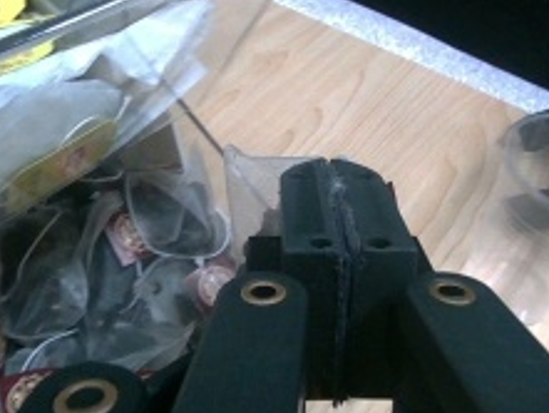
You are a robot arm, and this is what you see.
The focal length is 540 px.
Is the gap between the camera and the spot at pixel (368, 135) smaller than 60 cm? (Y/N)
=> Y
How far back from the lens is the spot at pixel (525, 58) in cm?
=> approximately 121.8 cm
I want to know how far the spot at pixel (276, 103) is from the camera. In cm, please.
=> approximately 39.8 cm
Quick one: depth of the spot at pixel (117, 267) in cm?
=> approximately 19.6 cm
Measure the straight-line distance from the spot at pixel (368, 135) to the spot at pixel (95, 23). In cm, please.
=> approximately 28.2 cm
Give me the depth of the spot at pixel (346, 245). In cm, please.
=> approximately 8.6 cm
